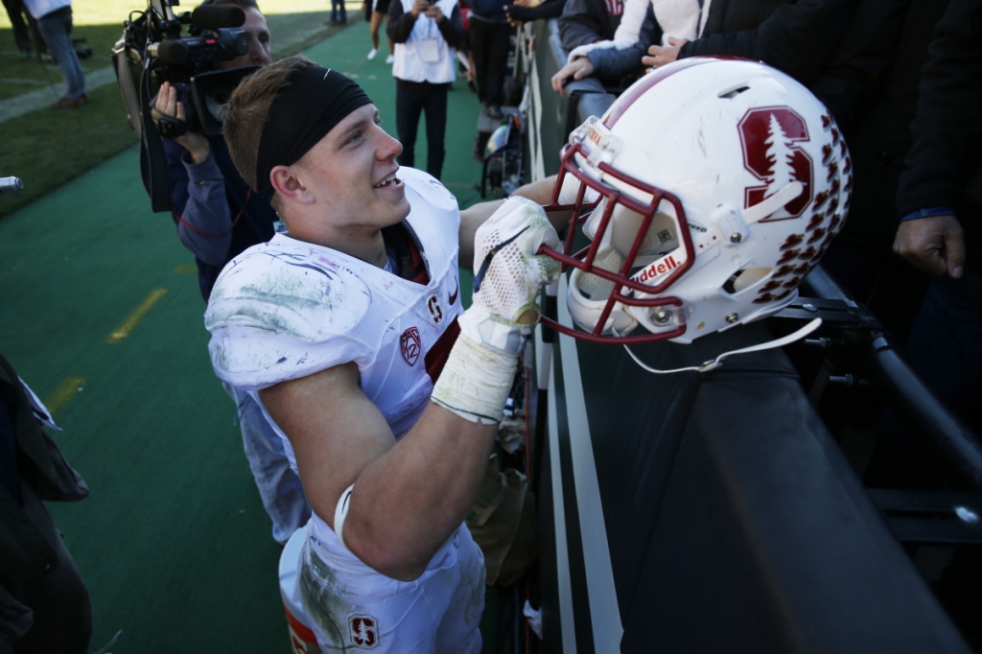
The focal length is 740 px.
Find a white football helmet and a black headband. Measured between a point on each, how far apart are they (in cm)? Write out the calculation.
White football helmet: pixel (699, 201), depth ≈ 73.6 cm
Black headband: pixel (303, 118), depth ≈ 96.1 cm
Offset across the image ≈ 47.1 cm
Depth offset = 96.1 − 73.6 = 22.5 cm
Straight-line distance = √(offset across the image² + depth offset²) = √(47.1² + 22.5²) = 52.2 cm
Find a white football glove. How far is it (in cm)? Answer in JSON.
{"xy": [497, 312], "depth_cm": 75.5}
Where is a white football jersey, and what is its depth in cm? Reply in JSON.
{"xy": [342, 321], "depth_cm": 86.5}
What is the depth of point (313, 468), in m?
0.810
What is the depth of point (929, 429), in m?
0.653
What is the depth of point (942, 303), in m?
1.113
